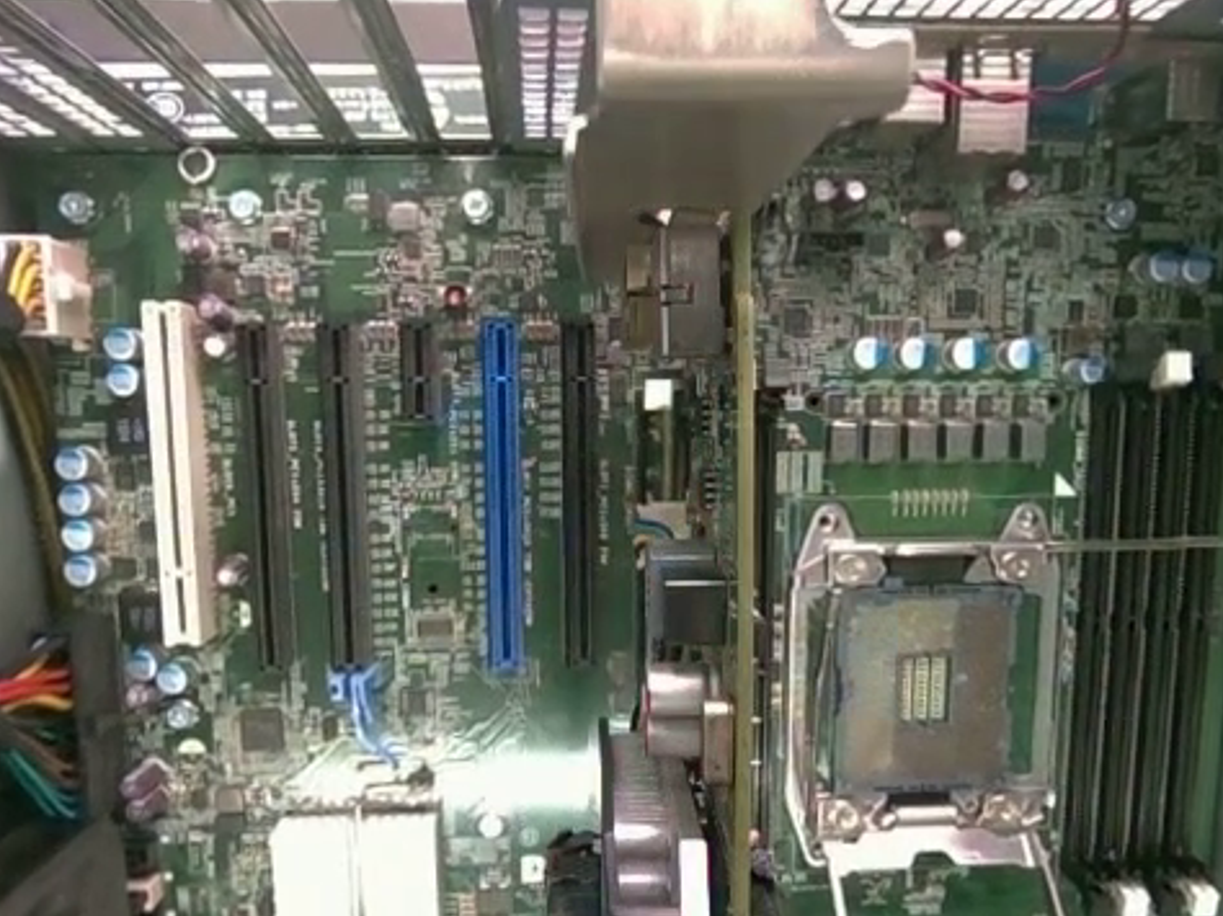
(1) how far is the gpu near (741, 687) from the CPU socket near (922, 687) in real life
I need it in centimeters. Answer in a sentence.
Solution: As the crow flies, the CPU socket near (922, 687) to the gpu near (741, 687) is 17.5cm.
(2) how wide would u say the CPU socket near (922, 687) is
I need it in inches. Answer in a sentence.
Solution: Width-wise, the CPU socket near (922, 687) comes in at 3.1in.
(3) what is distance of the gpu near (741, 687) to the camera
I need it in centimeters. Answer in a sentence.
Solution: In this image, the depth of the gpu near (741, 687) is roughly 12.4cm.
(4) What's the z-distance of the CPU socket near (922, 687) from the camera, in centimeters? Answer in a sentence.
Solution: The camera is separated from the CPU socket near (922, 687) by 28.3cm.
